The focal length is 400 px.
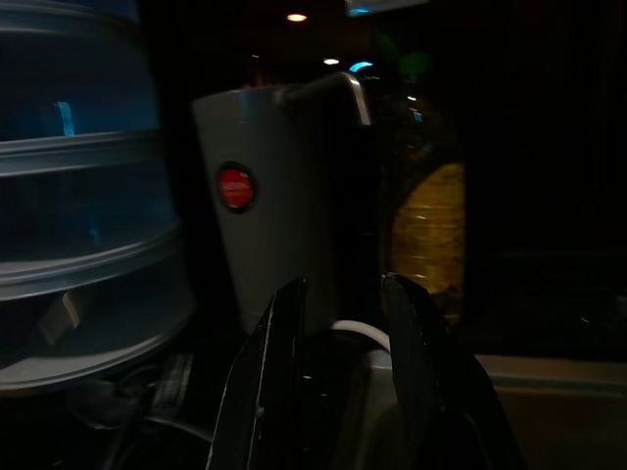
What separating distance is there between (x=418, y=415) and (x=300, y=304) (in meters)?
0.034

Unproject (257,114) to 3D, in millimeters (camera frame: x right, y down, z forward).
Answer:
(-46, -94, 329)

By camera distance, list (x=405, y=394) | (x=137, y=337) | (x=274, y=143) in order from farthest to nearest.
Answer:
(x=137, y=337)
(x=274, y=143)
(x=405, y=394)

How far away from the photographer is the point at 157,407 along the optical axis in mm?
298

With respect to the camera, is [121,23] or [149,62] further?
[149,62]

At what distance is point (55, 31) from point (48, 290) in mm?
203

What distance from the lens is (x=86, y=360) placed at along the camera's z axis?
362 mm

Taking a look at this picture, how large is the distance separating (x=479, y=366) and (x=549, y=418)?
12.98 inches

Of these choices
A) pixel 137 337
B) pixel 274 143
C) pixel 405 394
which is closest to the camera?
pixel 405 394

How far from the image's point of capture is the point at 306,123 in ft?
1.125

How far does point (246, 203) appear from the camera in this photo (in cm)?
34.9

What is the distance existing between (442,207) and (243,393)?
1.095 feet

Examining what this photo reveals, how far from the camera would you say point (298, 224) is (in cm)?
35.8

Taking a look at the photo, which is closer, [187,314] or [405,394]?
[405,394]

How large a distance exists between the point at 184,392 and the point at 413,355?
28.0 cm

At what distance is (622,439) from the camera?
1.016 feet

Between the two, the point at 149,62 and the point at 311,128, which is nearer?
the point at 311,128

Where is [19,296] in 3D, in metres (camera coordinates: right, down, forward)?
(-0.239, 0.057, 0.319)

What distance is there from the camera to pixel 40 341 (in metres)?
0.393

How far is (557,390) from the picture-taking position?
1.093 feet

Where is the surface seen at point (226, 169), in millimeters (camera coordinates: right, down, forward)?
(-76, -50, 348)

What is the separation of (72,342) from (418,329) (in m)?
0.417

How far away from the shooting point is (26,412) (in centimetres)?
32.1
